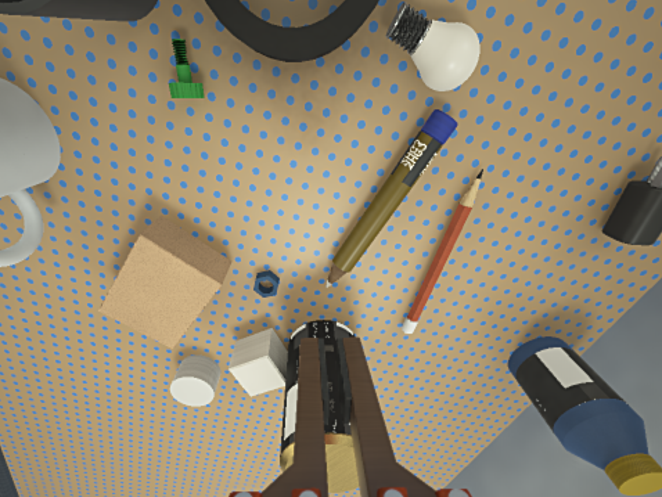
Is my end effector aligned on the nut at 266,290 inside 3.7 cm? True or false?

False

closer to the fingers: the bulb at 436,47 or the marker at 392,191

marker

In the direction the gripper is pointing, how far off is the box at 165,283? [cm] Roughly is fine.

10

